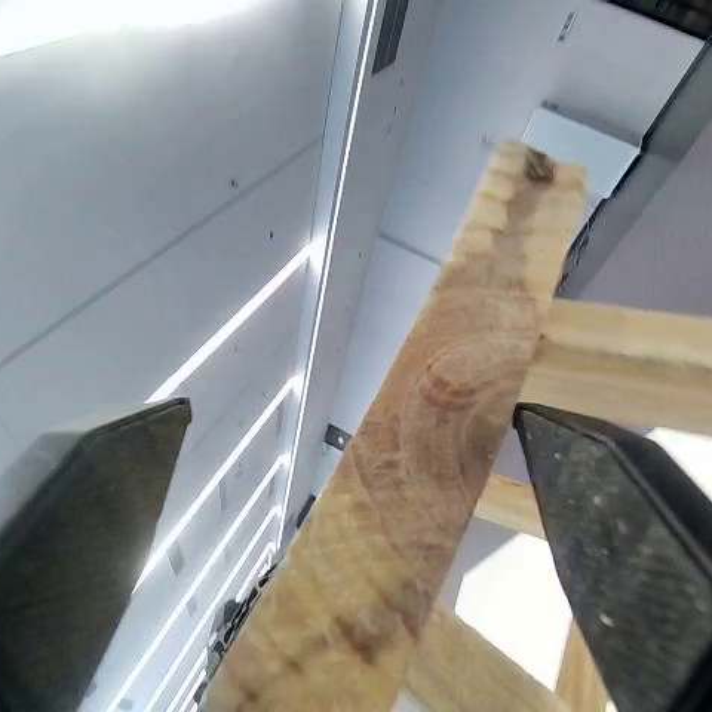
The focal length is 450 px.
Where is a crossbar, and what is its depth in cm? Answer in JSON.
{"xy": [686, 371], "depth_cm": 12.0}
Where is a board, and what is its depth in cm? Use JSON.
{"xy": [432, 445], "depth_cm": 9.5}
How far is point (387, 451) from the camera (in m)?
0.094
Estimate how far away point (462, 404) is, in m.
0.099
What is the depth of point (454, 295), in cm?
11.7
